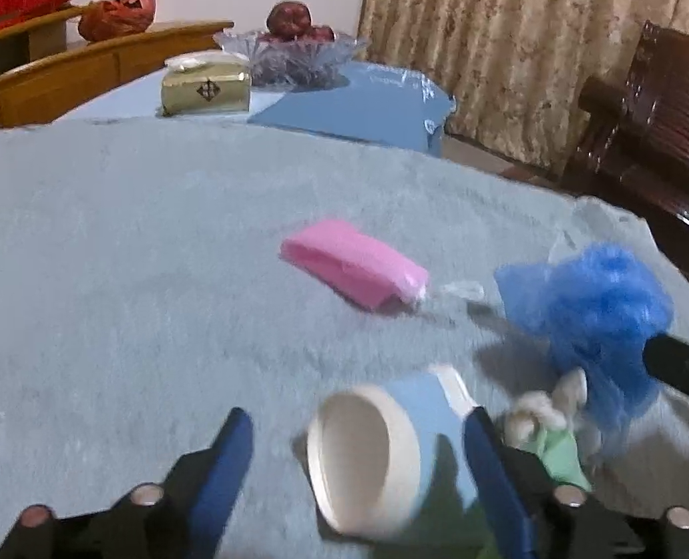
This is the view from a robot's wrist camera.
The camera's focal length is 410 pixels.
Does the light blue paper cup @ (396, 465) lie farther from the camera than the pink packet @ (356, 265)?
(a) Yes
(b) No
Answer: b
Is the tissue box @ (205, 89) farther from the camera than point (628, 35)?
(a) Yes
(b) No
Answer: b
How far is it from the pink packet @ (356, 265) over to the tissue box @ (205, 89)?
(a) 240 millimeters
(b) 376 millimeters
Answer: b
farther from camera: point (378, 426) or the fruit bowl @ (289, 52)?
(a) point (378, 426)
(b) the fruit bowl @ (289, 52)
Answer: b
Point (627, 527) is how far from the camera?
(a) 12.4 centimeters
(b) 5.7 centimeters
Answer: b
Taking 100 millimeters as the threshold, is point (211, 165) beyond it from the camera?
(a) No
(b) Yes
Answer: b
